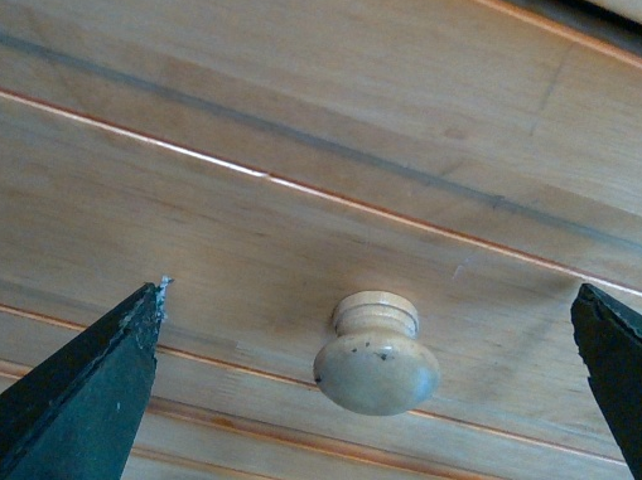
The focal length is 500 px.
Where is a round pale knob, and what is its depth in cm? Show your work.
Location: (373, 369)
Edge pixels: (359, 412), (405, 300)
Size in pixels = sqrt((405 - 359)^2 + (412 - 300)^2) = 121 px
Actual size: about 2.5 cm
Distance = focal length * actual size / size in pixels = 500 * 2.5 / 121 = 10.3 cm
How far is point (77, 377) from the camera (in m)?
0.071
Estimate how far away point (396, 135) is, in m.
0.081
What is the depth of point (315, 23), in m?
0.070
